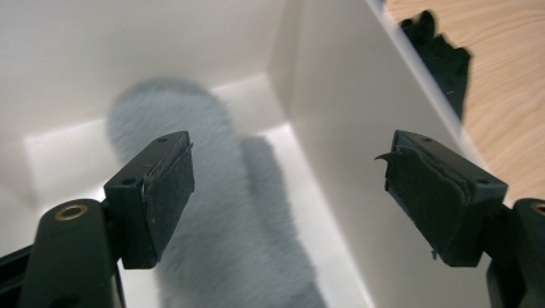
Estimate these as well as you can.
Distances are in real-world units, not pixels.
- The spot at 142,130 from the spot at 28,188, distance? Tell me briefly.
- About 8.8 cm.
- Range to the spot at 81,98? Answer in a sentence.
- It's roughly 21.9 cm from the lens.
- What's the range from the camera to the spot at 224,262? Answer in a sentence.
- It's about 21.4 cm away.
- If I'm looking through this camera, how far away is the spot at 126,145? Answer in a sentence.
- Its depth is about 22.8 cm.
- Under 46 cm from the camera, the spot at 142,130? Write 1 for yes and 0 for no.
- 1
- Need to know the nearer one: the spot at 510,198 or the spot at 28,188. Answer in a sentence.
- I'd say the spot at 28,188.
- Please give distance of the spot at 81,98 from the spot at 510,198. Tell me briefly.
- Close to 41.0 cm.
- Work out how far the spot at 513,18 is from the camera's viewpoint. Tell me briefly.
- Somewhere near 38.7 cm.
